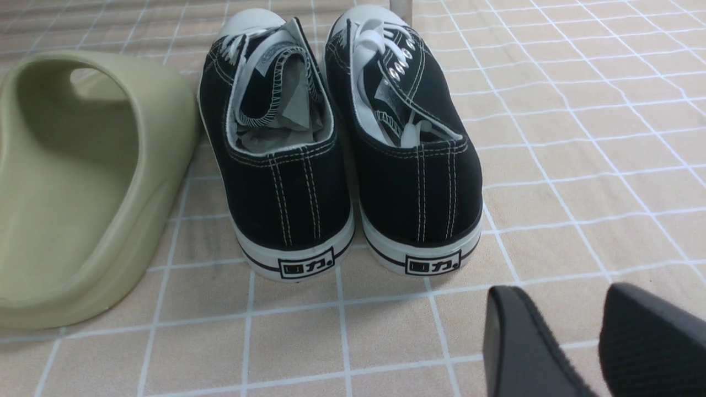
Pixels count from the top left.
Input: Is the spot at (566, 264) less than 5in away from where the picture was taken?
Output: nope
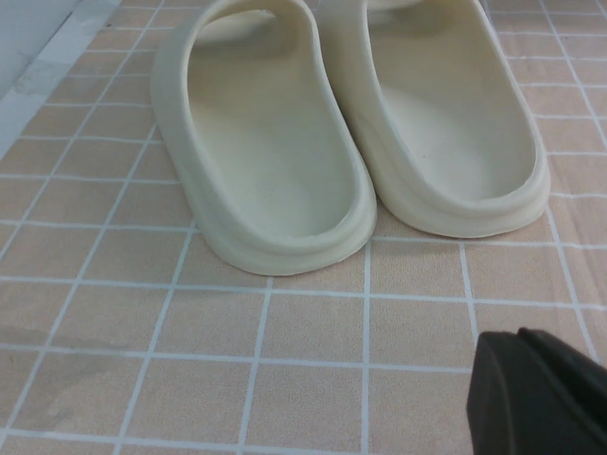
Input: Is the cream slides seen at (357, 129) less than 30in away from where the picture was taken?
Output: yep
